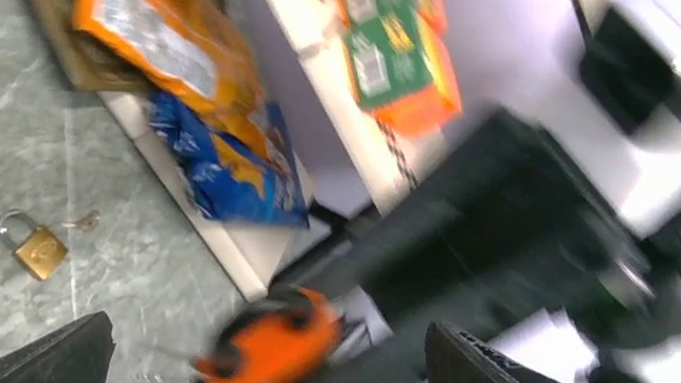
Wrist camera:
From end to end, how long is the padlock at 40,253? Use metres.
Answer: 0.058 metres.
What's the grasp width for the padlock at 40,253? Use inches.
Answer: 1.3 inches.
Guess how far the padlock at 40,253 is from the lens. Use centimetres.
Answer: 44.5 centimetres.
